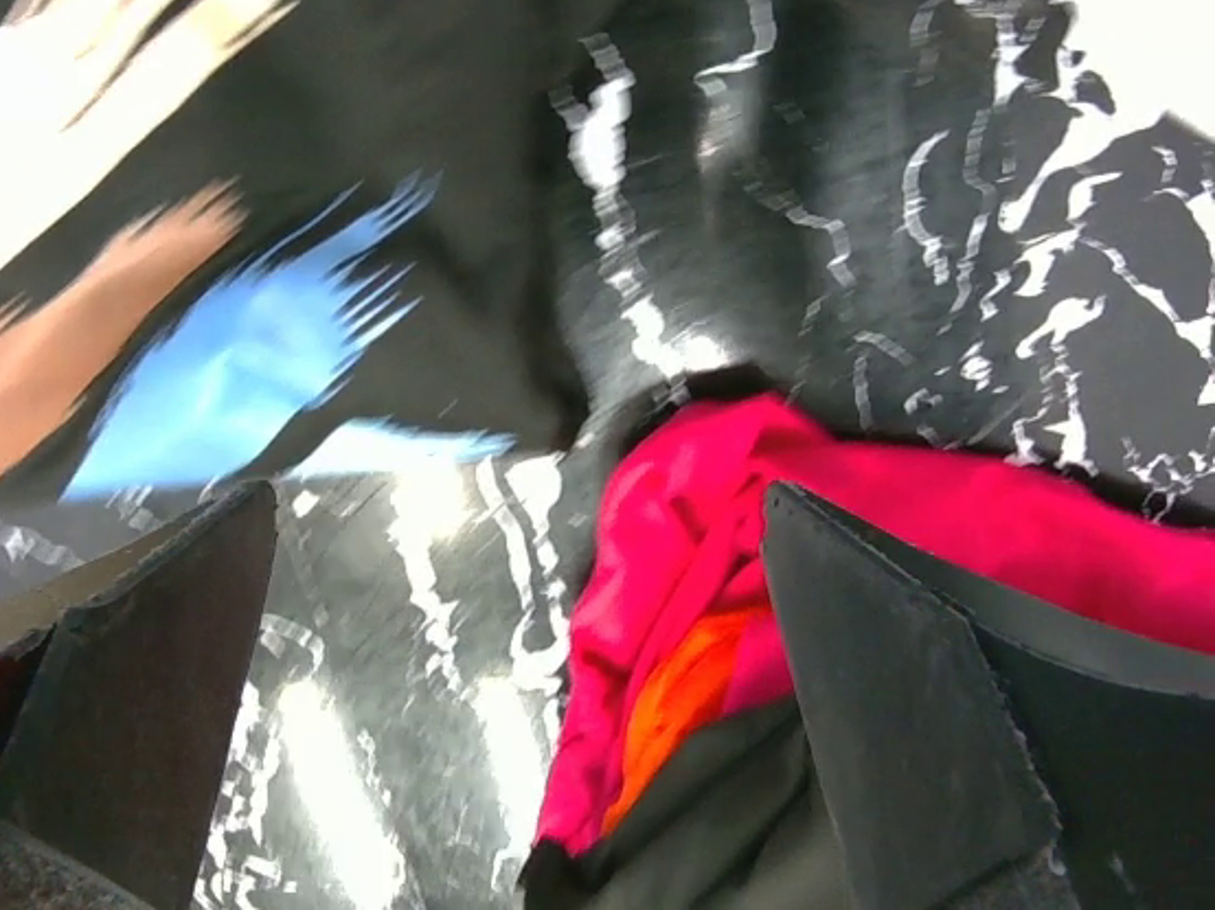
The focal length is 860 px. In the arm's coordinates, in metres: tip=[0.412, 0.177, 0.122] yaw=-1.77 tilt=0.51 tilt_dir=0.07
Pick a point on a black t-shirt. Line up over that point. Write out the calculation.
Black t-shirt: pixel (174, 202)
Where the gripper would land: (572, 319)
Error right in the picture ≈ -0.094 m
Error up in the picture ≈ 0.039 m
Picture right, in the arm's axes = (cos(yaw), sin(yaw)) = (cos(-1.77), sin(-1.77)) = (-0.198, -0.980)
Picture up, in the arm's axes = (-sin(yaw), cos(yaw)) = (0.980, -0.198)
Move = error right × picture right + error up × picture up = -0.094 × (-0.198, -0.980) + 0.039 × (0.980, -0.198) = (0.057, 0.084) m
Target = tip + move = (0.412, 0.177) + (0.057, 0.084) = (0.469, 0.261) m
Distance to move = √(0.057² + 0.084²) = 0.102 m
Already lined up (within 0.02 m)? 0.102 ≥ 0.02, so no
